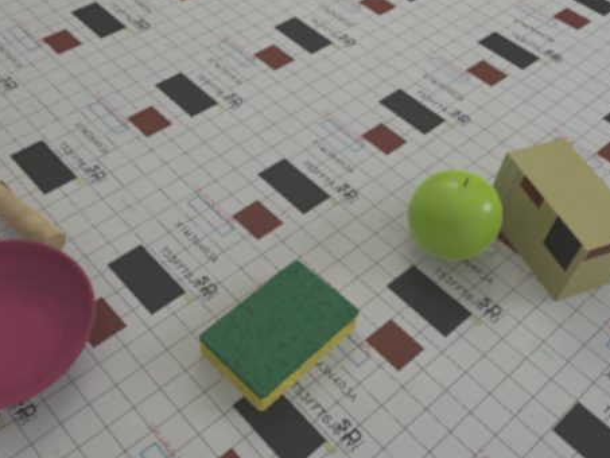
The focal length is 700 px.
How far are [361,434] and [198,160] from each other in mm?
327

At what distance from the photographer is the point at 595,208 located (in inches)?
24.00

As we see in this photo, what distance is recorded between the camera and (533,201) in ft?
2.055

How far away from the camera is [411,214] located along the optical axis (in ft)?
2.067

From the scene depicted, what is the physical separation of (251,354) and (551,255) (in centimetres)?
28.1

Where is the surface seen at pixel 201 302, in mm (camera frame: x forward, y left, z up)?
(606, 91, -64)

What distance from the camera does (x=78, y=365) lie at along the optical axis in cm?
55.8

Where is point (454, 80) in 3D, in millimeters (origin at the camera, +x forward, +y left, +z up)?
(829, -175, 174)

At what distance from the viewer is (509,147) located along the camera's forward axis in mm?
762

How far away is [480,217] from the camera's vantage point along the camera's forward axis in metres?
0.603

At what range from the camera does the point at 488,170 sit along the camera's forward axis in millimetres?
738

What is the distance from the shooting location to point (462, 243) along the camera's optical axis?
1.995 feet

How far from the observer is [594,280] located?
0.633m

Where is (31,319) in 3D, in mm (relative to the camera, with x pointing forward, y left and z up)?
(577, 231, -77)
